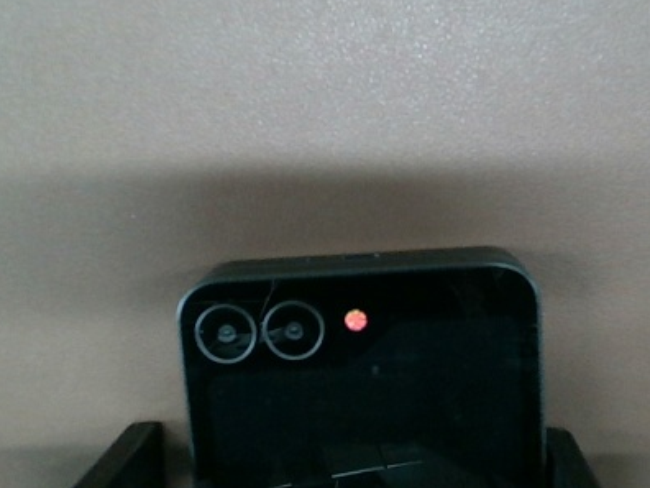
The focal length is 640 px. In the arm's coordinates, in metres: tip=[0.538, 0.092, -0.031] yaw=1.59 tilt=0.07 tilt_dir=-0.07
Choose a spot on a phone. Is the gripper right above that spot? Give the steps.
Phone: pixel (363, 416)
Spot straight below the gripper: (352, 443)
Offset right in the picture ≈ 0.005 m
Offset up in the picture ≈ 0.026 m
Picture right, in the arm's axes = (cos(yaw), sin(yaw)) = (cos(1.59), sin(1.59)) = (-0.019, 1.000)
Picture up, in the arm's axes = (-sin(yaw), cos(yaw)) = (-1.000, -0.019)
Move = offset right · picture right + offset up · picture up = 0.005 · (-0.019, 1.000) + 0.026 · (-1.000, -0.019) = (-0.026, 0.005) m
Goal = tip + move = (0.538, 0.092) + (-0.026, 0.005) = (0.512, 0.097) m
Length of the move = √((-0.026)² + 0.005²) = 0.026 m
Lined up (within 0.02 m)? 0.026 ≥ 0.02, so no
